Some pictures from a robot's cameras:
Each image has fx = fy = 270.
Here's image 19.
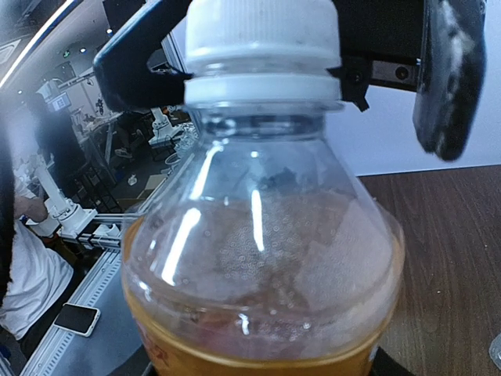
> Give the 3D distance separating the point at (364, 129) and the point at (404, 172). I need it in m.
Approximately 0.18 m.
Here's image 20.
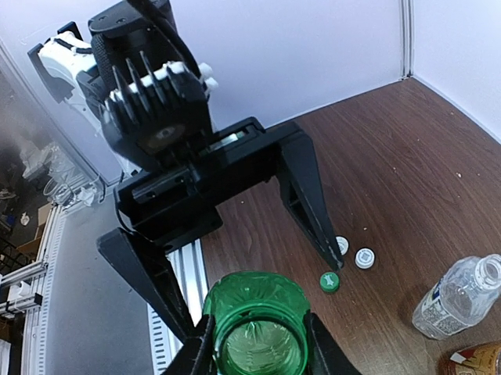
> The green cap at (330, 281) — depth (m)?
Approximately 0.37 m.
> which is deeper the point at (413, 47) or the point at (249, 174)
The point at (413, 47).
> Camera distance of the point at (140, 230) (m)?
Approximately 0.16 m.
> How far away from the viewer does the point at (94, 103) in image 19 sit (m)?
Approximately 3.06 m.
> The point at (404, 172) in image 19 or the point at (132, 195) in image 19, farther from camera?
The point at (132, 195) in image 19.
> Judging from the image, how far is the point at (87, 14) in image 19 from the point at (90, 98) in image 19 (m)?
Approximately 1.55 m.
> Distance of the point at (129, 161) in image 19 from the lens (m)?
Approximately 3.49 m.
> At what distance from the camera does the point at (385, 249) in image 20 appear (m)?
Approximately 0.39 m.
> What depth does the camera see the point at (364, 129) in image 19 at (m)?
Approximately 0.65 m.
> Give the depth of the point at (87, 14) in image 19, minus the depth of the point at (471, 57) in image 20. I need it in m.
2.57 m.
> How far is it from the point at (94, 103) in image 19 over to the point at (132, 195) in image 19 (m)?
Approximately 1.53 m.
